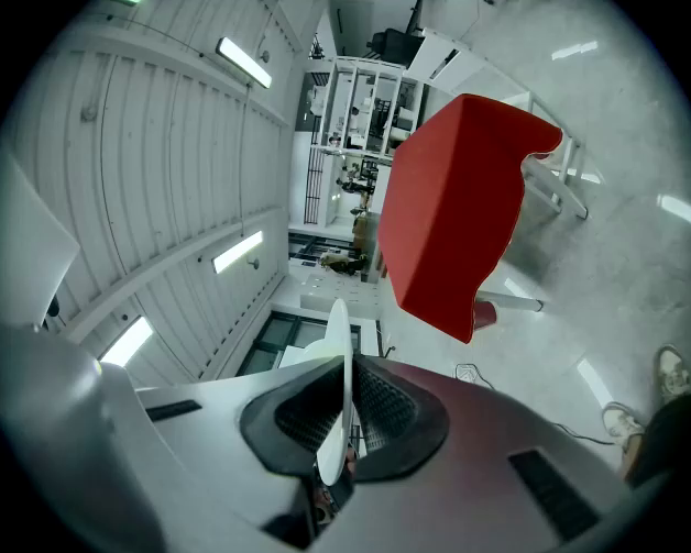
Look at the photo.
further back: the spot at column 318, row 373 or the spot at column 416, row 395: spot at column 318, row 373
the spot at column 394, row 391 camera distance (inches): 2.7
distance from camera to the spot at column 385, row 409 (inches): 2.8
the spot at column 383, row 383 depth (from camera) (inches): 3.0
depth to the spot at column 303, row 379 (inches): 2.9
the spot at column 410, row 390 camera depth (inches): 2.5
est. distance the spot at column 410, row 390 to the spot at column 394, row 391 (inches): 0.3
